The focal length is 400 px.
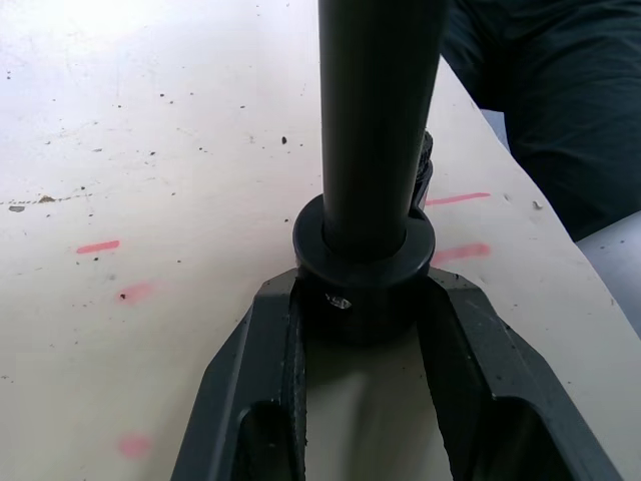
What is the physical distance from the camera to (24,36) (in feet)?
0.643

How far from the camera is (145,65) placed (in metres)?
0.184

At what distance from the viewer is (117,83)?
175mm

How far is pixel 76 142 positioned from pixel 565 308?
0.180 m

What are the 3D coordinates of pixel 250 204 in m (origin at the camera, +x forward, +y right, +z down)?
(0.133, -0.024, -0.011)

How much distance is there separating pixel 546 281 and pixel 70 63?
220mm

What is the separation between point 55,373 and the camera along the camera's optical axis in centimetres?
9.9

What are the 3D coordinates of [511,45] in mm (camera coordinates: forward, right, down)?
(512, 249, -253)

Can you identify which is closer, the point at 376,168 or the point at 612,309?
the point at 376,168

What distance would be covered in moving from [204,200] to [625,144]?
15.65 inches

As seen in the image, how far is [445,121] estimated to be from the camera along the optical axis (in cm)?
16.5

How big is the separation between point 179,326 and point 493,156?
0.418 ft

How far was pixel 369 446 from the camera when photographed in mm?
88

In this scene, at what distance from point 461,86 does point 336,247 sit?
0.458 feet

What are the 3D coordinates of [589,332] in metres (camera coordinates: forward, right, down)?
(0.109, 0.075, 0.026)

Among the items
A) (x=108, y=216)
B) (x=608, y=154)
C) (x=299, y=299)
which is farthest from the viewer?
(x=608, y=154)

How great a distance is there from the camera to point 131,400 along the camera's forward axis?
9.4 cm

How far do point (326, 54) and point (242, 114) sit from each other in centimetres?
11.4

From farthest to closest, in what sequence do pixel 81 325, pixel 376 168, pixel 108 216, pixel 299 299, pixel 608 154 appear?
pixel 608 154, pixel 108 216, pixel 81 325, pixel 299 299, pixel 376 168

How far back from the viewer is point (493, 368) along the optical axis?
0.204ft

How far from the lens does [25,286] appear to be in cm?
11.5

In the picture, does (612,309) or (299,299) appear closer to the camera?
(299,299)

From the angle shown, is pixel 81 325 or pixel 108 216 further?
pixel 108 216
